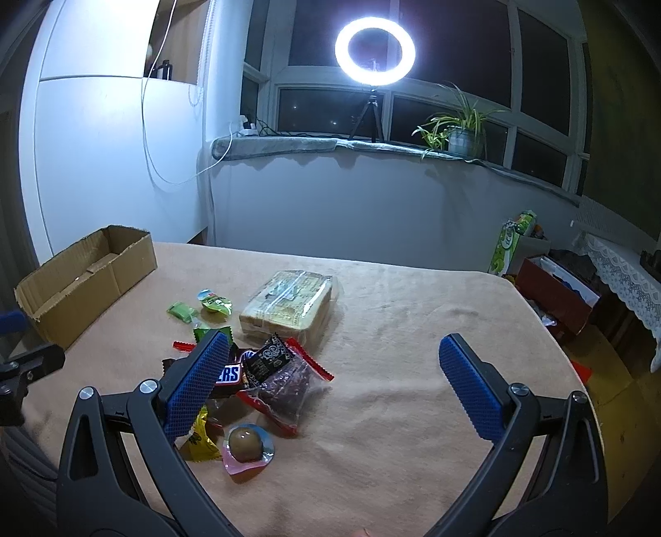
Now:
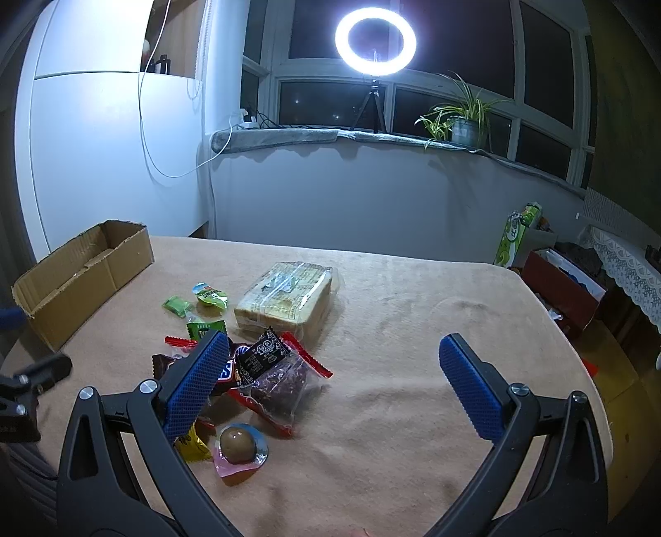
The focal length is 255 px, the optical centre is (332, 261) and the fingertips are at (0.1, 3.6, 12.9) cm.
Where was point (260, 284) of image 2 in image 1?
[264, 292]
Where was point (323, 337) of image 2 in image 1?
[324, 343]
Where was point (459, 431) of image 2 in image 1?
[452, 430]
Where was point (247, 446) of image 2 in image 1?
[254, 445]
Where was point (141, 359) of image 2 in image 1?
[148, 362]
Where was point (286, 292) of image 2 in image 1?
[289, 300]
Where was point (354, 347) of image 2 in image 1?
[353, 351]
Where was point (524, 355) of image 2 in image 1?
[514, 359]
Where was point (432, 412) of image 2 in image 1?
[426, 413]
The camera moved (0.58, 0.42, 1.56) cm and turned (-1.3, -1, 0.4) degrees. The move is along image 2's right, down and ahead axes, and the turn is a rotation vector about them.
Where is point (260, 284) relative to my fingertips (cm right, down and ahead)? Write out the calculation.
In image 1: (264, 292)
Lens distortion: small
Without the rotation = (264, 292) rotated by (1.3, 1, -0.4) degrees = (269, 286)
Disparity in x = 269 - 260 = 9 px, too small to triangulate
Depth ~ 28.3 cm
Right of the camera ~ -8.1 cm
Down from the camera ~ 2.7 cm
From the fingertips = (right, down, depth) - fingertips = (-8.1, 2.7, 28.3) - (0.1, 3.6, 12.9) = (-8.2, -0.9, 15.4) cm
Would the fingertips close on that exact spot? no
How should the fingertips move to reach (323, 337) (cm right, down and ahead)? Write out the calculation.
In image 1: (324, 343)
Lens distortion: small
Without the rotation = (324, 343) rotated by (1.3, 1, -0.4) degrees = (329, 337)
Disparity in x = 329 - 323 = 6 px, too small to triangulate
Depth ~ 26.1 cm
Right of the camera ~ -0.9 cm
Down from the camera ~ 8.1 cm
From the fingertips = (right, down, depth) - fingertips = (-0.9, 8.1, 26.1) - (0.1, 3.6, 12.9) = (-1.0, 4.5, 13.2) cm
Would the fingertips close on that exact spot? no
